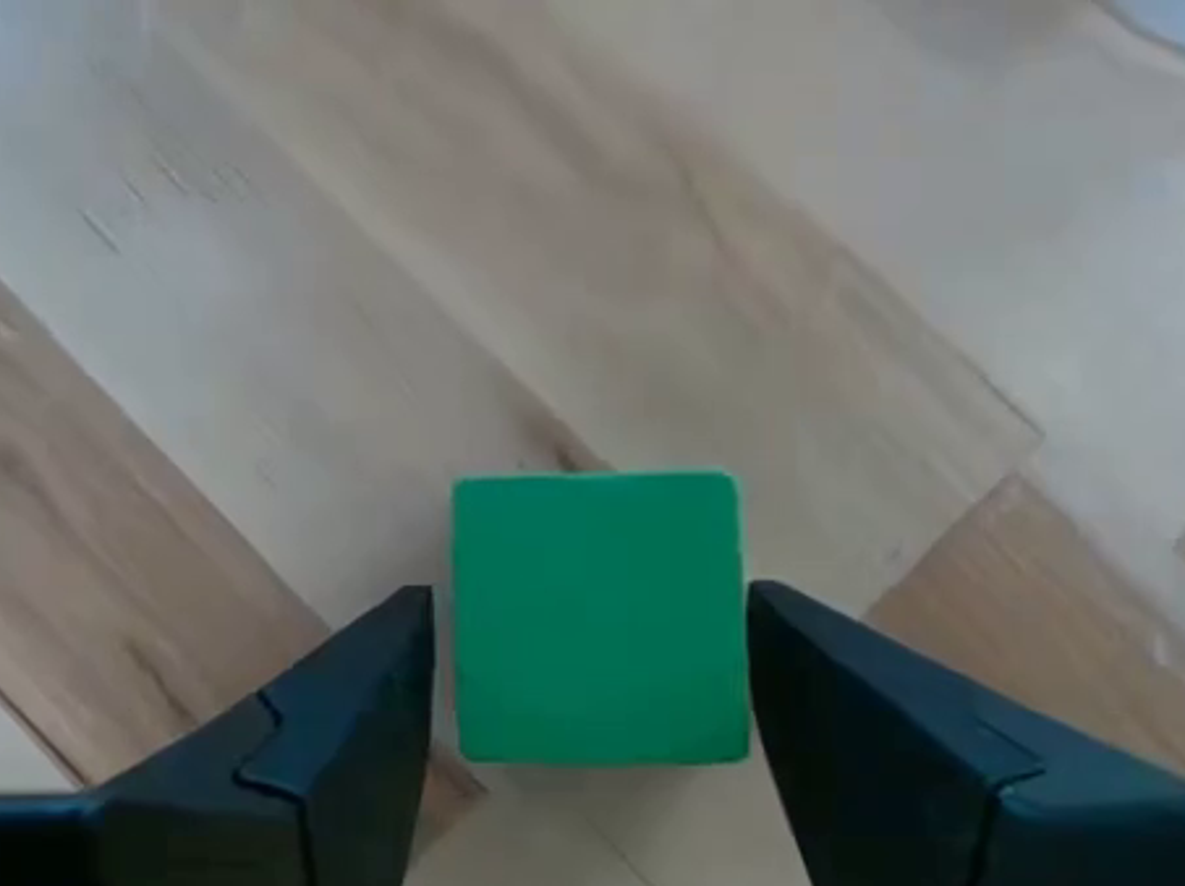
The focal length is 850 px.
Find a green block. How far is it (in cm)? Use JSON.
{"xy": [592, 552], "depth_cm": 9.6}
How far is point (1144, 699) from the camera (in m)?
0.110
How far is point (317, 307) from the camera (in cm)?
12.3
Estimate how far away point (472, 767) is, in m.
0.118
